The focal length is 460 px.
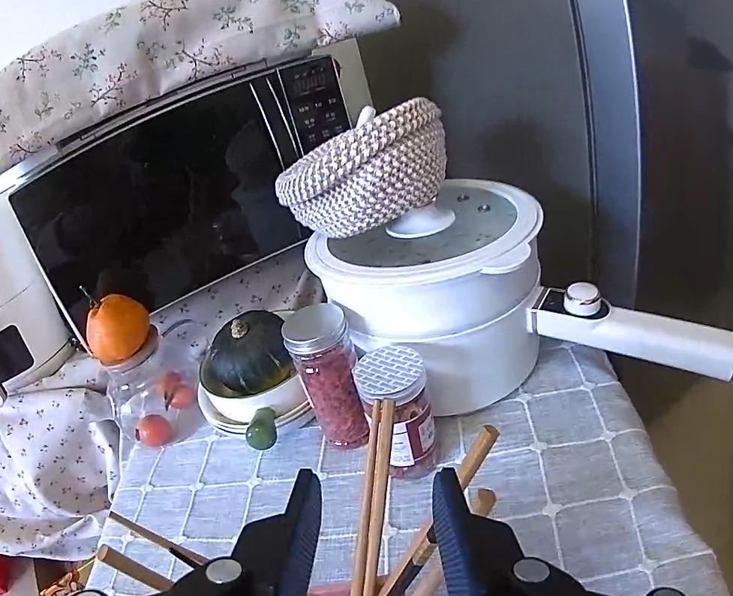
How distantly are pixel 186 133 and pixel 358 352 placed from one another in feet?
1.137

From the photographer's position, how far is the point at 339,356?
1.342 feet

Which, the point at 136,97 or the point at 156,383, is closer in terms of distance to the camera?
the point at 136,97

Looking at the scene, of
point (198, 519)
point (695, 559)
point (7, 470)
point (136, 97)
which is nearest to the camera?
point (695, 559)

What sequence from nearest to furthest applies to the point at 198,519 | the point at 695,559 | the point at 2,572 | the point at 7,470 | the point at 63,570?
the point at 695,559, the point at 198,519, the point at 7,470, the point at 63,570, the point at 2,572

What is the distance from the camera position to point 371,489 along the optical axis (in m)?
0.234

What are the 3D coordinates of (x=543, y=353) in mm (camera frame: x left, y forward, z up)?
(-205, 506, -60)

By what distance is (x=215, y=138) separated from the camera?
0.537 meters

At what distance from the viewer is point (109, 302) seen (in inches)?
18.38

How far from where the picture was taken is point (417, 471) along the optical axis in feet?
1.335

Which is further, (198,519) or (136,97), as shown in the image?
(136,97)

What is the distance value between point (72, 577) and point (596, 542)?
80.8 cm

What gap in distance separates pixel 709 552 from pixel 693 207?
17.36 inches

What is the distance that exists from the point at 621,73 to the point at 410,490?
476 mm

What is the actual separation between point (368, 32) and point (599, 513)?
1.913ft

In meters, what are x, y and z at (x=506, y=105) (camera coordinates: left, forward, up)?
(-0.186, 0.572, 0.267)

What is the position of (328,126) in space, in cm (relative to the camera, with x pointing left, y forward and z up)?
(5.1, 59.0, 23.1)

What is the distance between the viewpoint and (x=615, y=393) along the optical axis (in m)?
0.427

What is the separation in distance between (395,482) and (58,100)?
56.1 cm

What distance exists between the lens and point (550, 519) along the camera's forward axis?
334 mm

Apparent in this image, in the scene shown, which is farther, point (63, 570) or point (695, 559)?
point (63, 570)

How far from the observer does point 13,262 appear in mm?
532

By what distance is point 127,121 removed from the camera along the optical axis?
1.567 ft
